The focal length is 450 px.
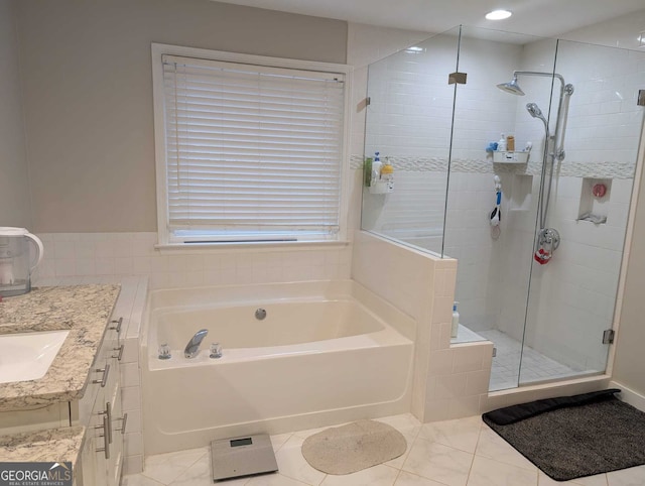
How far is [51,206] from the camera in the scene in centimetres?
287

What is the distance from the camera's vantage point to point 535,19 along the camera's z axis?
308cm

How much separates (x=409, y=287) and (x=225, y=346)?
136 cm

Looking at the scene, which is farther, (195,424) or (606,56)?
(606,56)

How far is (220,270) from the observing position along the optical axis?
326 cm

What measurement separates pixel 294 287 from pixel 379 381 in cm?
106

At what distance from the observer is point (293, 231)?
11.3 ft

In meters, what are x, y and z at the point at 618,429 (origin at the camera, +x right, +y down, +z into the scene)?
(1.70, 1.07, 2.60)

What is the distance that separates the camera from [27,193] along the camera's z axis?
2.76 meters

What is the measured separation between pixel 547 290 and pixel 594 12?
187 centimetres

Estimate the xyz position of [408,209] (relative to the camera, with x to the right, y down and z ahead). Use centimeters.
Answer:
(59, -23, 308)

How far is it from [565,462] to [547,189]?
1.81 m

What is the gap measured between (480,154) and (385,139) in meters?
0.75

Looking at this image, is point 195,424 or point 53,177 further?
point 53,177

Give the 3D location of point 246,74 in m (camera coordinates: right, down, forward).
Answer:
(-0.52, -1.16, 3.10)

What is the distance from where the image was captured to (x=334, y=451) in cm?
235

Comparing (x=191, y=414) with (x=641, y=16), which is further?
(x=641, y=16)

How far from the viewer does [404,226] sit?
3.03 metres

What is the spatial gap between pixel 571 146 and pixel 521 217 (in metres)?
0.58

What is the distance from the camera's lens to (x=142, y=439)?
86.5 inches

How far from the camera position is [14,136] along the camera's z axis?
254 cm
